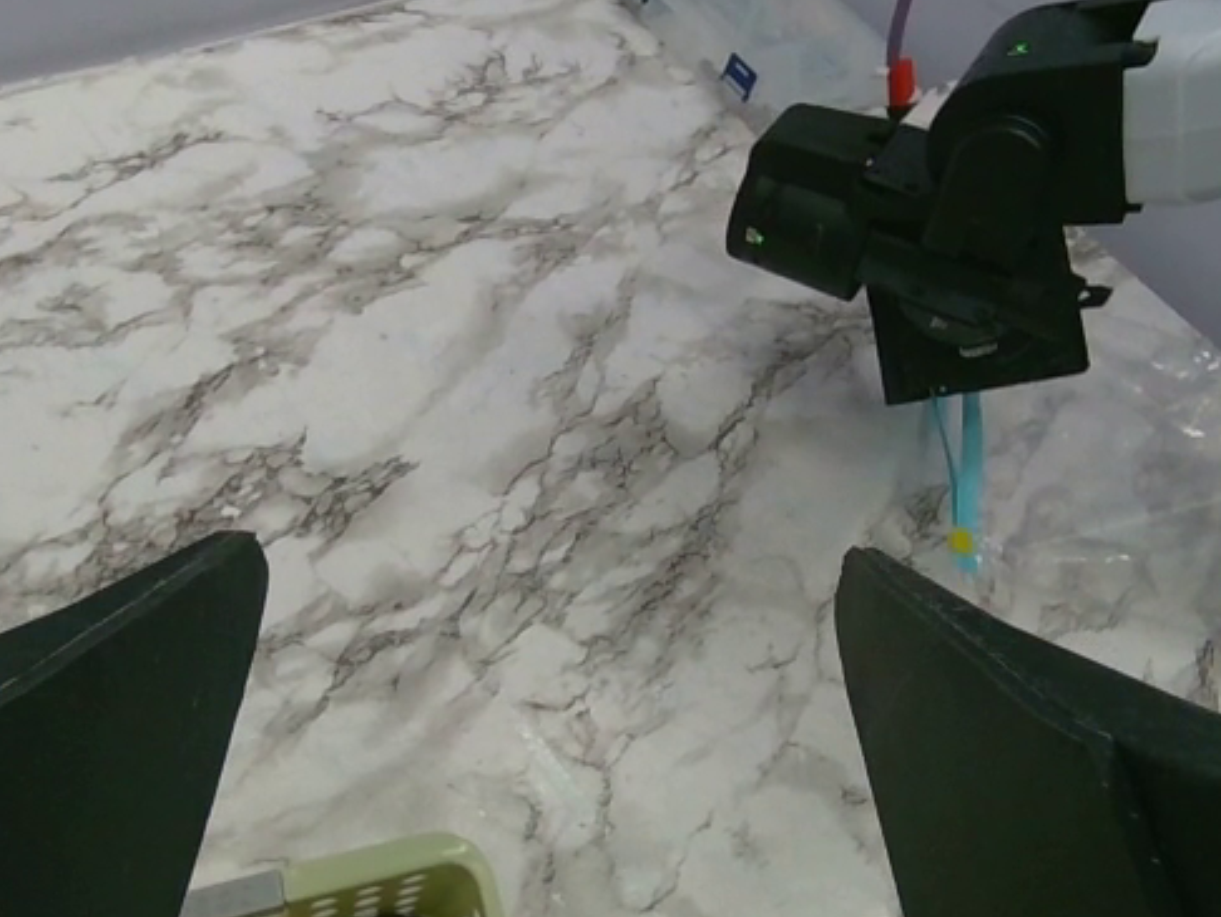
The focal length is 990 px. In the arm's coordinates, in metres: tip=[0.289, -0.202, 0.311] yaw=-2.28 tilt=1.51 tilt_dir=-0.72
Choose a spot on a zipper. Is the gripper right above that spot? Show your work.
Zipper: at (960, 541)
Going straight down, the gripper lands at: (403, 891)
Gap right in the picture: about 0.279 m
Gap up in the picture: about 0.197 m
Picture right, in the arm's axes = (cos(yaw), sin(yaw)) = (cos(-2.28), sin(-2.28)) = (-0.651, -0.759)
Picture up, in the arm's axes = (-sin(yaw), cos(yaw)) = (0.759, -0.651)
Move = gap right * picture right + gap up * picture up = 0.279 * (-0.651, -0.759) + 0.197 * (0.759, -0.651) = (-0.032, -0.340) m
Target = tip + move = (0.289, -0.202) + (-0.032, -0.340) = (0.257, -0.542) m
Distance to move = sqrt((-0.032)^2 + (-0.340)^2) = 0.342 m
Lined up (within 0.02 m)? 0.342 >= 0.02, so no
